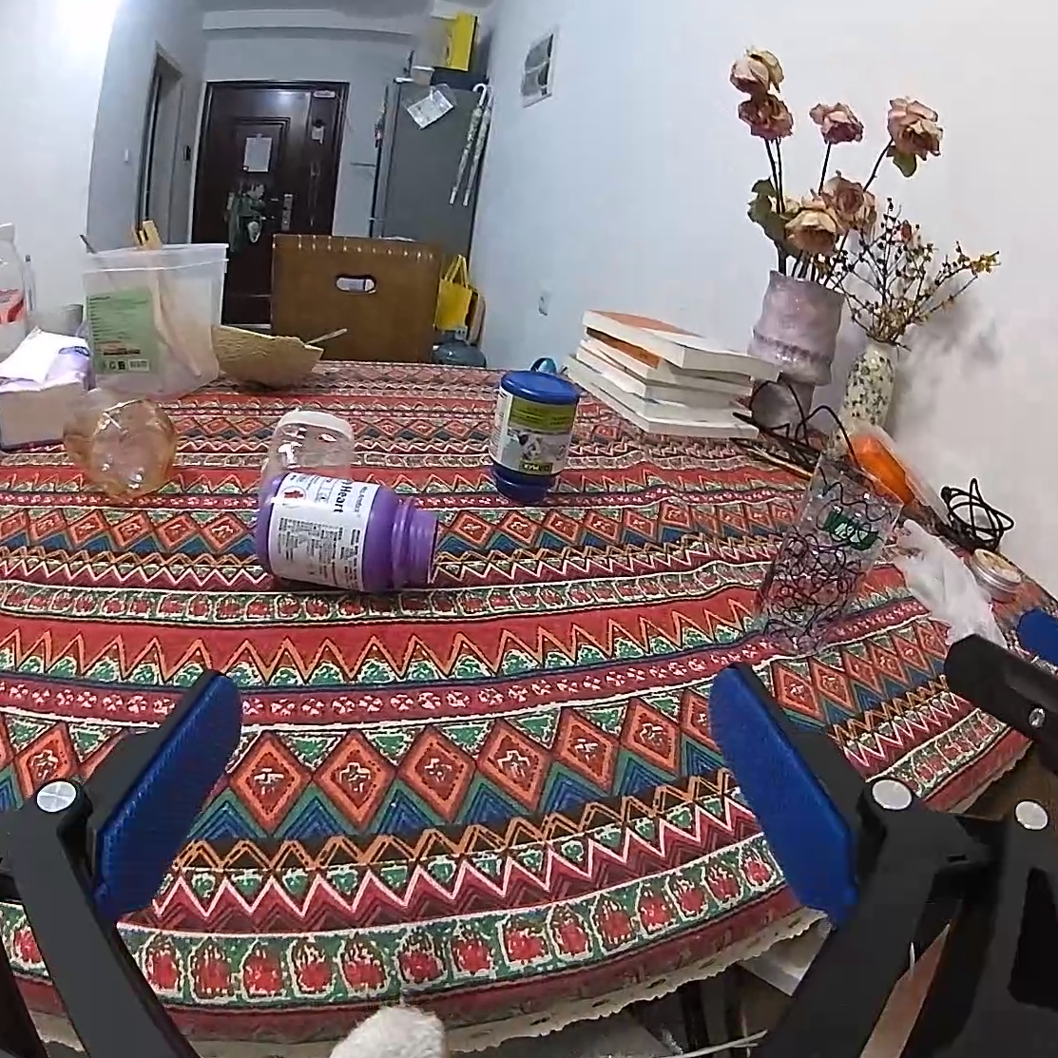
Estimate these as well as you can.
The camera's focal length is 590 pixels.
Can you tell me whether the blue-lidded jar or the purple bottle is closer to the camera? The purple bottle
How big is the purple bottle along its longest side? Approximately 3.9 in
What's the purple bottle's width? Approximately 2.3 in
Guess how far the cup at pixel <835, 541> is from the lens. Approximately 11.3 in
